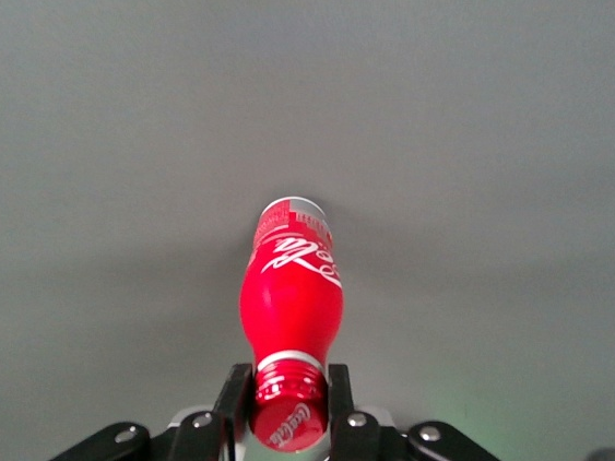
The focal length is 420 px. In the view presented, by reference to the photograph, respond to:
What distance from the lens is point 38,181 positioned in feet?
0.98

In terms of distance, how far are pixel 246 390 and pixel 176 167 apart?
20.3 centimetres

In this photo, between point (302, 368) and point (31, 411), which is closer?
point (302, 368)

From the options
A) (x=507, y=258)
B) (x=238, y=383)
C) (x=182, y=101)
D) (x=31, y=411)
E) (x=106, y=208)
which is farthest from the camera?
(x=31, y=411)

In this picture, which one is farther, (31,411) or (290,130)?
(31,411)

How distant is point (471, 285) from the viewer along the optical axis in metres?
0.34

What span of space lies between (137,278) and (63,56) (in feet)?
0.53

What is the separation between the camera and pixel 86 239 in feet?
1.03

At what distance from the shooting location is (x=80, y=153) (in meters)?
0.29

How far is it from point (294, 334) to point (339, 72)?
191 mm

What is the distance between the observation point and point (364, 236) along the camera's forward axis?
0.33 meters

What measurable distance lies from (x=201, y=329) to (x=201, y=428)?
0.825 ft

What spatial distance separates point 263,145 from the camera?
0.30 metres

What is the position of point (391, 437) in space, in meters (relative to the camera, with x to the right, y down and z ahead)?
(0.021, 0.053, 0.105)

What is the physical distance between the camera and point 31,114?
0.928 ft

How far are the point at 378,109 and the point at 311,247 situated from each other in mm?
130

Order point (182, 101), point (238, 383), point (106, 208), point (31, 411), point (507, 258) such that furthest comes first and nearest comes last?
1. point (31, 411)
2. point (507, 258)
3. point (106, 208)
4. point (182, 101)
5. point (238, 383)

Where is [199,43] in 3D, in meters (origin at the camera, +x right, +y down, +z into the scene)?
(-0.070, -0.121, 0.274)

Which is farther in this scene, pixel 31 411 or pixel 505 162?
pixel 31 411

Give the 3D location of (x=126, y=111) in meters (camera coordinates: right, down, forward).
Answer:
(-0.122, -0.080, 0.285)

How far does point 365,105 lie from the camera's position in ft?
0.96

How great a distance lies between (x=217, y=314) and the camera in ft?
1.12

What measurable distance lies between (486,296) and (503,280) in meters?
0.02
